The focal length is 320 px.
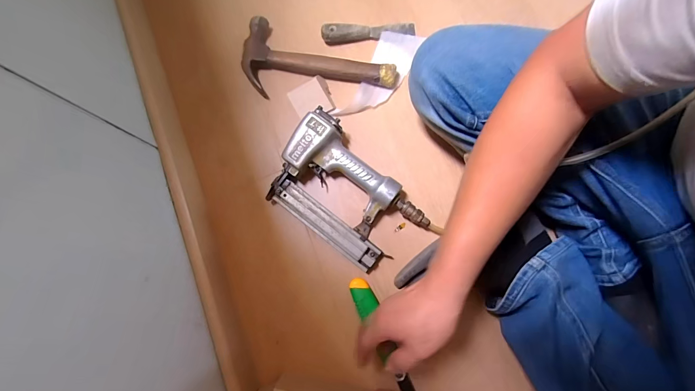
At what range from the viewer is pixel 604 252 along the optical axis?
1.492 feet

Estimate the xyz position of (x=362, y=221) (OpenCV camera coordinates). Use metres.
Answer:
(0.026, 0.044, 0.531)

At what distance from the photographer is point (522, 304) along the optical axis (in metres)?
0.432

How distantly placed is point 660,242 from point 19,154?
3.330 ft

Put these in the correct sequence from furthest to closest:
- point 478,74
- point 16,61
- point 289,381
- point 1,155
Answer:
point 16,61, point 1,155, point 289,381, point 478,74

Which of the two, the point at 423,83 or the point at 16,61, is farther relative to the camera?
the point at 16,61

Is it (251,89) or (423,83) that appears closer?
(423,83)

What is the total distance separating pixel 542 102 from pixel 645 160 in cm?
18.7

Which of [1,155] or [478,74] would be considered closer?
[478,74]

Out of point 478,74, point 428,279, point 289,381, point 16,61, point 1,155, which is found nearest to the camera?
point 428,279

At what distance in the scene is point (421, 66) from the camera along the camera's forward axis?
438 millimetres

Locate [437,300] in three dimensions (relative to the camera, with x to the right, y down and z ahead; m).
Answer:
(0.099, 0.116, 0.348)

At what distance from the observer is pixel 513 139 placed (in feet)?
1.041

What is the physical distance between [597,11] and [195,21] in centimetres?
73.7

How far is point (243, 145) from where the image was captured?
0.579 meters

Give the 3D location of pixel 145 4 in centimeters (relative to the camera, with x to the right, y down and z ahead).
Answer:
(-40.2, -38.0, 62.9)

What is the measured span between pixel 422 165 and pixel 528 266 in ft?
0.775

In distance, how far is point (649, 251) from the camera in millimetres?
377

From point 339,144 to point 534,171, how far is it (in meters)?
0.296

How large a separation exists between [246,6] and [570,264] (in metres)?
0.784

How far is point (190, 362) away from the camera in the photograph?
1.873 ft

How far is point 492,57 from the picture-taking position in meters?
0.407

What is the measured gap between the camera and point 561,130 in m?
0.312
